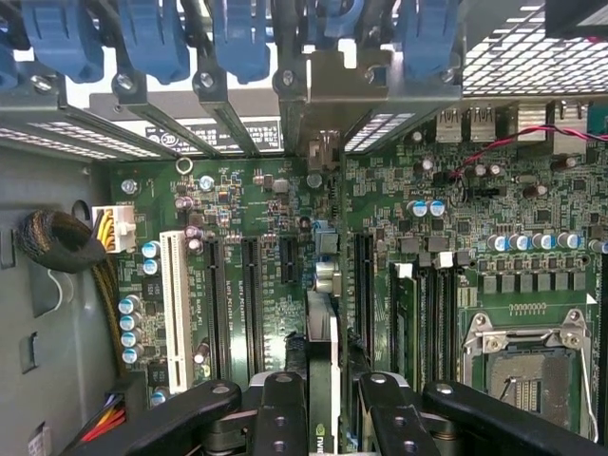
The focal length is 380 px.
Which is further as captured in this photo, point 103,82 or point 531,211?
point 531,211

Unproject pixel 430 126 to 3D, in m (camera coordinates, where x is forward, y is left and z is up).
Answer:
(0.193, -0.066, 0.055)

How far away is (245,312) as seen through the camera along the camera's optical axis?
0.683ft

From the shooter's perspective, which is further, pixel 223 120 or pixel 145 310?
pixel 145 310

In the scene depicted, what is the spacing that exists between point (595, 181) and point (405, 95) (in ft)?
0.592

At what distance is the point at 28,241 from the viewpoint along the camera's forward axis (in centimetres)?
13.9

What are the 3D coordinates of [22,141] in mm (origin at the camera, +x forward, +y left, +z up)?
(132, 100, 32)

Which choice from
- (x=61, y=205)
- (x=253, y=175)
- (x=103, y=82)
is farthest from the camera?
(x=253, y=175)

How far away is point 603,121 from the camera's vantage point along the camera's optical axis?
0.202 metres

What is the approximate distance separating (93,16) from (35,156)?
9.6 centimetres

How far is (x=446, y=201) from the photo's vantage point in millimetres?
208

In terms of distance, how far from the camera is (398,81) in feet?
0.311

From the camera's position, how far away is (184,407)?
86 mm

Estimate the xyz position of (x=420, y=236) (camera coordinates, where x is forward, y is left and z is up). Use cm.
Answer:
(20.8, -6.5, -0.2)

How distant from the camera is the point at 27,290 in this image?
0.147 metres

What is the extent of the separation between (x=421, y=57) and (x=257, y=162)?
5.06 inches

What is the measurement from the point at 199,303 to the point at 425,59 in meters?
0.168

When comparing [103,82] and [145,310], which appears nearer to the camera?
[103,82]

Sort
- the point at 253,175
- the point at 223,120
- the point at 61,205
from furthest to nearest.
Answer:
the point at 253,175 > the point at 61,205 > the point at 223,120

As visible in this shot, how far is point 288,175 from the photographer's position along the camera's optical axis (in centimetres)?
20.4

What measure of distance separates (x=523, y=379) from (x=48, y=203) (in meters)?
0.264

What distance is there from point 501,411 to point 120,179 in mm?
197

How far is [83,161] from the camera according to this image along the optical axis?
183 mm
